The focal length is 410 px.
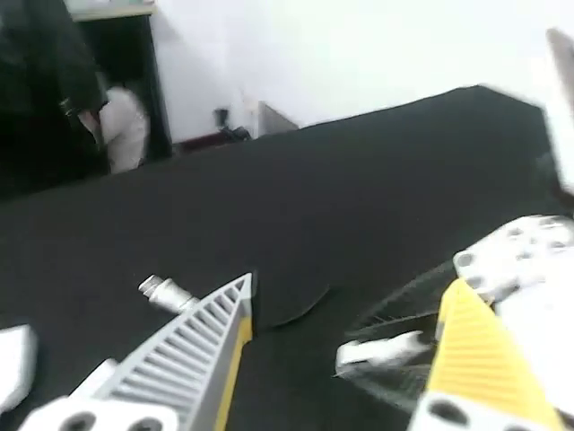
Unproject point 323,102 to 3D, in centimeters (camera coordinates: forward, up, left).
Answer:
(117.7, 31.0, -13.2)

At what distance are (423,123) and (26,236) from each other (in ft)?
1.562

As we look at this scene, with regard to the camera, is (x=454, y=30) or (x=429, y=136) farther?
(x=454, y=30)

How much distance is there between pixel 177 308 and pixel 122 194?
0.538 feet

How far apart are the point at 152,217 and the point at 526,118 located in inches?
19.62

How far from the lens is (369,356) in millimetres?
174

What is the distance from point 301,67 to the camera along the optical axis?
1.211 metres

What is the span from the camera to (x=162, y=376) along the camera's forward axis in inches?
3.29

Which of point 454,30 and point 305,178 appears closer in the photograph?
point 305,178

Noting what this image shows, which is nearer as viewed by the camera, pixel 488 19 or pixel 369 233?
pixel 369 233

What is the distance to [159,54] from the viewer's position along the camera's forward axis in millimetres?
1528

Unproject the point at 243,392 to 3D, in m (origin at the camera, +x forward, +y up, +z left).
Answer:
(0.271, -0.121, 0.023)

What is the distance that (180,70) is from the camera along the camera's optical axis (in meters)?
1.590

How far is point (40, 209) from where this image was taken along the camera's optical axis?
0.406 meters

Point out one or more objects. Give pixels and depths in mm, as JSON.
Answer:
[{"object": "held plug", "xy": [384, 350], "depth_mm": 172}]

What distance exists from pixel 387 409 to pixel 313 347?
2.45 inches

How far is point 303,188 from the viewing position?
1.434 feet

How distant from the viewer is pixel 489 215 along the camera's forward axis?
15.96 inches
